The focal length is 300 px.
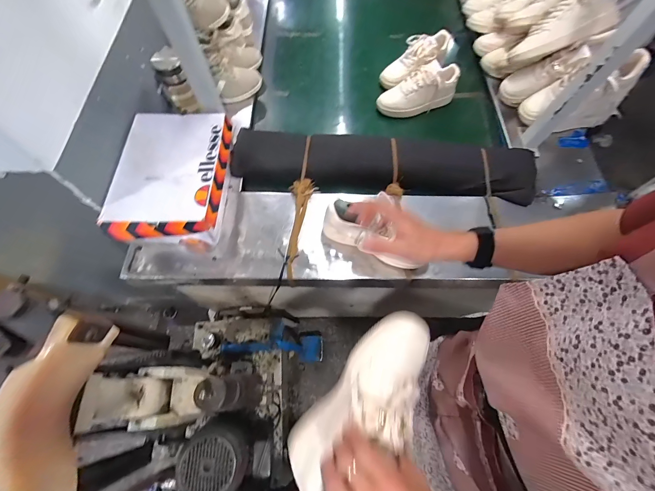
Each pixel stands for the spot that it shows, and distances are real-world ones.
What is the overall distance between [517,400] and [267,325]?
896 mm

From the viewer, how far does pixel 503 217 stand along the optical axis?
0.76 m

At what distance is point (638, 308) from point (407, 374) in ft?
0.78

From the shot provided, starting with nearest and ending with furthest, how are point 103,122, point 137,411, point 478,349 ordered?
point 478,349
point 137,411
point 103,122

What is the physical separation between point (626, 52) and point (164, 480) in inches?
67.40

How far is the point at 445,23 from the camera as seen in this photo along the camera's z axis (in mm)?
1217

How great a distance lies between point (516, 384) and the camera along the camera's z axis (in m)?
0.31

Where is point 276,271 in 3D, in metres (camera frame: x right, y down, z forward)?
(-0.118, 0.060, 0.680)

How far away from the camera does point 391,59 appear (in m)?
1.02

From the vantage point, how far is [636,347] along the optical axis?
203mm

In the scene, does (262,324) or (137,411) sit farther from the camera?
(262,324)

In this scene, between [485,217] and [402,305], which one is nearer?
[485,217]

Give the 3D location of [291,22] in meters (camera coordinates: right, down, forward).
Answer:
(-0.165, -1.018, 1.348)

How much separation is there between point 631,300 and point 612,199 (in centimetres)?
75.2

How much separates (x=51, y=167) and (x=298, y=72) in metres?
0.78

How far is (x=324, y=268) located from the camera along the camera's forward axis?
27.44 inches

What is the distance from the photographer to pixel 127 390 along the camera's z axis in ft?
1.61

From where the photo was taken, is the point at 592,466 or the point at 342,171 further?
the point at 342,171

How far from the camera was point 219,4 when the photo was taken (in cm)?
85.2

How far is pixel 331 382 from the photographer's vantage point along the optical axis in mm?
1266

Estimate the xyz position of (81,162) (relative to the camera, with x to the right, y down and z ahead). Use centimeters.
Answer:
(-49.8, -16.7, 59.9)

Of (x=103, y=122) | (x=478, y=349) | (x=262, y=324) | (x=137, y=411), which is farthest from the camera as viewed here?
(x=262, y=324)

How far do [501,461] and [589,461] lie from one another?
0.21m
